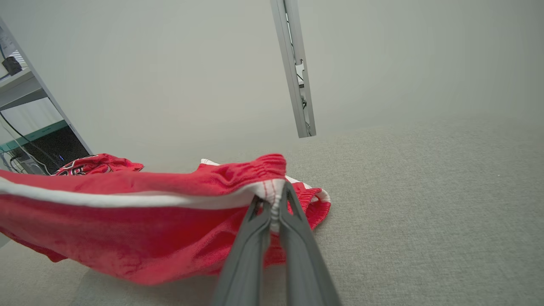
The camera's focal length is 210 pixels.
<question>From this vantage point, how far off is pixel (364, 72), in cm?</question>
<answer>~62.3 cm</answer>
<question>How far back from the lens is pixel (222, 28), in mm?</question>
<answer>~621 mm</answer>
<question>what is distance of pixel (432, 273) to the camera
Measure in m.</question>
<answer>~0.158 m</answer>
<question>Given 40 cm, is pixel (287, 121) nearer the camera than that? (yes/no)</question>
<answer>No</answer>
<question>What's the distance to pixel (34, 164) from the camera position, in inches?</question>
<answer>~46.1 in</answer>
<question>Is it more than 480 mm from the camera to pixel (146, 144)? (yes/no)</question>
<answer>Yes</answer>
